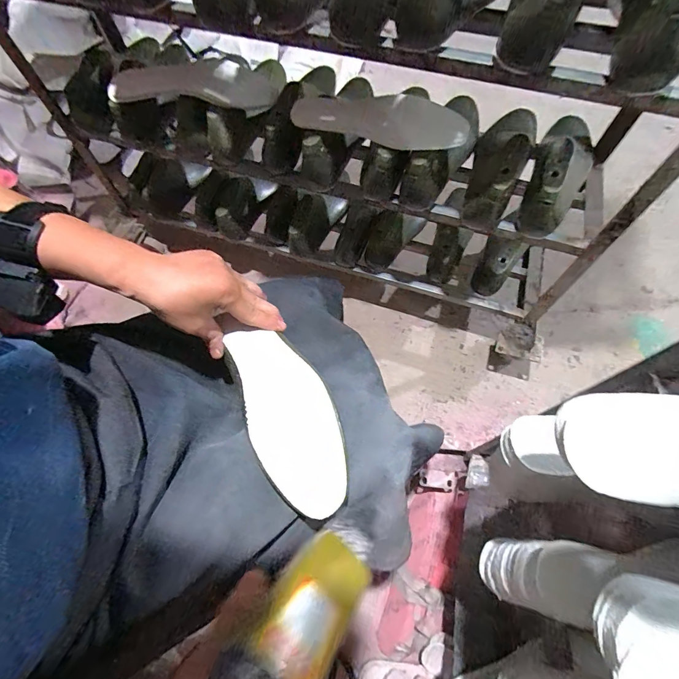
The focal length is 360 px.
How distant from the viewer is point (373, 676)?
59.3 cm

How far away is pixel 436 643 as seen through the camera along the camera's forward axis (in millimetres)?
583

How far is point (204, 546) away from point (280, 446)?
110 mm

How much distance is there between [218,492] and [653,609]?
312 millimetres

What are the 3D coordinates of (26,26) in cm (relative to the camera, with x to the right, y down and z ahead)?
(-76.0, -76.1, 88.5)

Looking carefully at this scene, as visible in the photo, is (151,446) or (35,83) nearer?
(151,446)

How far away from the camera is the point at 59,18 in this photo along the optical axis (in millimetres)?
889

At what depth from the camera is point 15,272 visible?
31.3 cm

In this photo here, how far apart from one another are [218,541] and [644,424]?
331 millimetres

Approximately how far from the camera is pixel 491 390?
2.727ft

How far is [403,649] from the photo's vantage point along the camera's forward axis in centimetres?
63.0

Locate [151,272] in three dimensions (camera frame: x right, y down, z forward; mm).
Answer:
(-170, -61, 329)

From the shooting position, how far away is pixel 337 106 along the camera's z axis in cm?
56.9

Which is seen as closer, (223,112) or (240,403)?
(240,403)

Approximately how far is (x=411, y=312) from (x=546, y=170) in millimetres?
453

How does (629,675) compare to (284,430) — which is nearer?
(629,675)

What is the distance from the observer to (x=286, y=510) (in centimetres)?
33.2

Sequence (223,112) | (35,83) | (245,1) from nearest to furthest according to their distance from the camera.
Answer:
(245,1)
(223,112)
(35,83)

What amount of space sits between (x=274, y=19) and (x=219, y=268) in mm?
314

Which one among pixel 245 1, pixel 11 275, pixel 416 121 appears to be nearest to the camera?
pixel 11 275

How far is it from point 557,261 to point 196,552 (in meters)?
0.889

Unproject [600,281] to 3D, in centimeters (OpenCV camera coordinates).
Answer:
(67.8, -15.1, 94.6)

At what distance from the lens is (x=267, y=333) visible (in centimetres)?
38.8
